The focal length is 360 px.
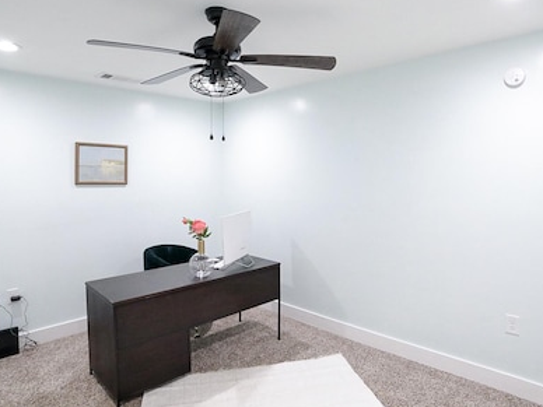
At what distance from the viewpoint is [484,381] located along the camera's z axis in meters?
2.63

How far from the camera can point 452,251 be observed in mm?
2762

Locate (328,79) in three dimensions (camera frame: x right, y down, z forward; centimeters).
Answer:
(58, -126, 351)

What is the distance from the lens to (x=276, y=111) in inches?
161

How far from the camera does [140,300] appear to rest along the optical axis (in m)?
2.42

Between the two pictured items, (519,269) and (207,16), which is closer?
(207,16)

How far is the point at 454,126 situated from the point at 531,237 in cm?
94

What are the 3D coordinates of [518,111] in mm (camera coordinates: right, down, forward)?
(1688, -636, 2349)

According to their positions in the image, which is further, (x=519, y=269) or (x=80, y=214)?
(x=80, y=214)

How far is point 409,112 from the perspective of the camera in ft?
9.66

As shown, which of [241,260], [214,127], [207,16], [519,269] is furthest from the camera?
[214,127]

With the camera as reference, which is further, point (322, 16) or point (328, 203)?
point (328, 203)

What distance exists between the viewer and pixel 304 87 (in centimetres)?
376

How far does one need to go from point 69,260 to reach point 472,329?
3.64 metres

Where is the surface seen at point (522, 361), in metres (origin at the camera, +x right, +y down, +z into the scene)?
(1.73, 1.07, 2.46)

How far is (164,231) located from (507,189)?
3481mm

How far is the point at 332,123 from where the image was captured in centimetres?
352

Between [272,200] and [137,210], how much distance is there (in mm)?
1515

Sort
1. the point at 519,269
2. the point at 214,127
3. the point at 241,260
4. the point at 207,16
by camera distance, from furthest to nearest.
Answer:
the point at 214,127 → the point at 241,260 → the point at 519,269 → the point at 207,16

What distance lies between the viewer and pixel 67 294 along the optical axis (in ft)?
12.0

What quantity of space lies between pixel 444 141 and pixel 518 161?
0.53m

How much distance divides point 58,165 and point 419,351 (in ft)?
12.0

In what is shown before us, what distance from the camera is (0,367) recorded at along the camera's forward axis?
120 inches
